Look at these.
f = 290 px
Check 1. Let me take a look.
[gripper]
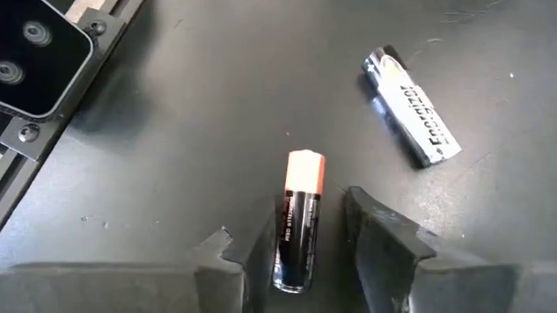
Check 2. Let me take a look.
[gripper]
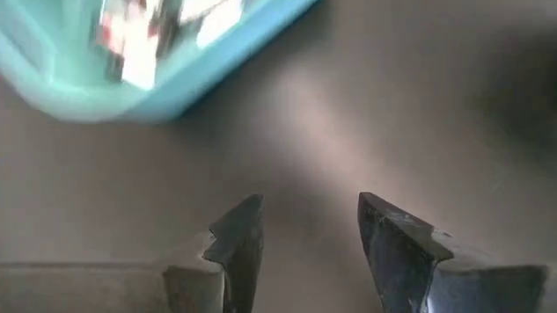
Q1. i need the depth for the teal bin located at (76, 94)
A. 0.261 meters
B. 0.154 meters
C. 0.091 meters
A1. B

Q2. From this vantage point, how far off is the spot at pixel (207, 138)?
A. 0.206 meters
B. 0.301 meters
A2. A

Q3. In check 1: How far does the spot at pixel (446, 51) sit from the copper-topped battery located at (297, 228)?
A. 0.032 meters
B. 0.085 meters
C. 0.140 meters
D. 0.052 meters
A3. B

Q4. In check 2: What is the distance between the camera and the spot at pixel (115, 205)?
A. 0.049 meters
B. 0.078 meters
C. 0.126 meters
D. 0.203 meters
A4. D

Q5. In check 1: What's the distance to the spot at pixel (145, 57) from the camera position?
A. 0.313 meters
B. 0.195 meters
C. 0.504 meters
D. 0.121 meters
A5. D

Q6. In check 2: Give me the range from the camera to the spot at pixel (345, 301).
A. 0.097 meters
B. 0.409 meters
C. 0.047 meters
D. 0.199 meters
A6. D

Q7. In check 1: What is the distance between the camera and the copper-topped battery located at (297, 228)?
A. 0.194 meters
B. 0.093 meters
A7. B

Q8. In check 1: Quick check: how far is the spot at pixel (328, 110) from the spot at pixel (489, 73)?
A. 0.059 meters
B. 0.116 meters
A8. A

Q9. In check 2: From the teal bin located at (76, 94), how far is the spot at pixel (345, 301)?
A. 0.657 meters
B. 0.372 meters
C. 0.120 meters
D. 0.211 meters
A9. D

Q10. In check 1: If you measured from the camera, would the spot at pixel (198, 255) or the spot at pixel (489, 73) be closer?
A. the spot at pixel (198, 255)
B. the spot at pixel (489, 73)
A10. A

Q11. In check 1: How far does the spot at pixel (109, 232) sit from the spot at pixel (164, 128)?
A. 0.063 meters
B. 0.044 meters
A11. B

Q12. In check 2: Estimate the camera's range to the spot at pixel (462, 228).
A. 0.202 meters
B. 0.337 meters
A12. A

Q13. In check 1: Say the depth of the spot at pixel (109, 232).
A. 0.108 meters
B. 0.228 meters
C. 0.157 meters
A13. A

